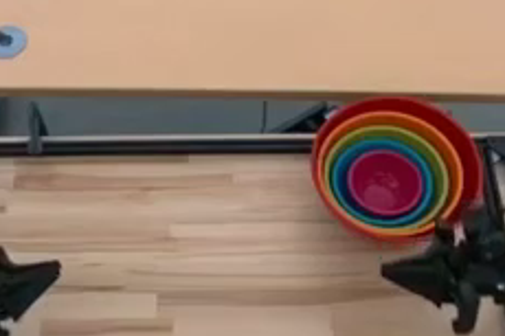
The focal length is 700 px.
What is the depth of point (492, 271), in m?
0.827
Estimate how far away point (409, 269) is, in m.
0.845
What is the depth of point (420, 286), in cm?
85.1
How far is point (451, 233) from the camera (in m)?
0.897
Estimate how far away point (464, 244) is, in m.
0.855
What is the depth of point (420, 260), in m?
0.868
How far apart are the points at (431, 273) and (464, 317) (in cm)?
7.5
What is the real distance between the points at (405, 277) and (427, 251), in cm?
4.6
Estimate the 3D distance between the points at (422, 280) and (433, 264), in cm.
2.6
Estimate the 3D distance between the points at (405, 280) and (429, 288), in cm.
3.0
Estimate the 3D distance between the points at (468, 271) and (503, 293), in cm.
5.3
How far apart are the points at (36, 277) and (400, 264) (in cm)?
44.6
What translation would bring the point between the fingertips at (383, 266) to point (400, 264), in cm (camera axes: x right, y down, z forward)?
1.9, -0.3, -1.2
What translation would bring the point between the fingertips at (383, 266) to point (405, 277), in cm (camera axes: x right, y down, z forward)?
2.4, 1.3, -1.4
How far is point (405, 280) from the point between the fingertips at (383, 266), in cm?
3.1
